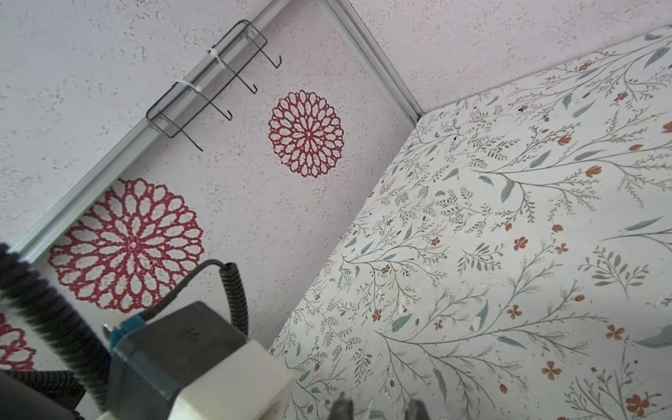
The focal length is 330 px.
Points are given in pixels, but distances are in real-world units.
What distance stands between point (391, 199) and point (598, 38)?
1.322 feet

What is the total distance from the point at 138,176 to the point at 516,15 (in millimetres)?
676

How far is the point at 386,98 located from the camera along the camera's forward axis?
32.66 inches

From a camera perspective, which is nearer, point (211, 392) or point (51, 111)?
point (211, 392)

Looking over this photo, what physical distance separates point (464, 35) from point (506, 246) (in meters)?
0.442

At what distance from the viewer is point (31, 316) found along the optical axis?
106mm

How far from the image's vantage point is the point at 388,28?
726 millimetres

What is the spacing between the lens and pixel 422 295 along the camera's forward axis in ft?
1.320

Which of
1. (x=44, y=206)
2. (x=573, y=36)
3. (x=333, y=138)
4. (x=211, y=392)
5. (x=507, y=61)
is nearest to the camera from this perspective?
(x=211, y=392)

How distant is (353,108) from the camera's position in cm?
78.9

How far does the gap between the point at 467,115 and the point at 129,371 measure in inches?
25.20

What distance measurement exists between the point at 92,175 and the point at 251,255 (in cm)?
27.0

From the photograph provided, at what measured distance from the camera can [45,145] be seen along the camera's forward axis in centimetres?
55.5

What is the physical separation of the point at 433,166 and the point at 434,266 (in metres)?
0.225

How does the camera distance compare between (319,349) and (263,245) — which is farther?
(263,245)

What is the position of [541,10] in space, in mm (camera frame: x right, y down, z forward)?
(327, -294, 499)

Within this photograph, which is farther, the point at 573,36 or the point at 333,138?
the point at 333,138

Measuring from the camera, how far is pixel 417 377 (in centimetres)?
33.0

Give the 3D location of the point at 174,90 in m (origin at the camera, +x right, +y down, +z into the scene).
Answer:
(-0.261, -0.183, 0.604)

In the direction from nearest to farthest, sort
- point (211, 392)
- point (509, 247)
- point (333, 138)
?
point (211, 392) < point (509, 247) < point (333, 138)

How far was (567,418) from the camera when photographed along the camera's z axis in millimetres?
210

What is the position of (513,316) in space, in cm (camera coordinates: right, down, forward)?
(17.1, 9.6, 29.0)

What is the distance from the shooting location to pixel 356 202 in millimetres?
792
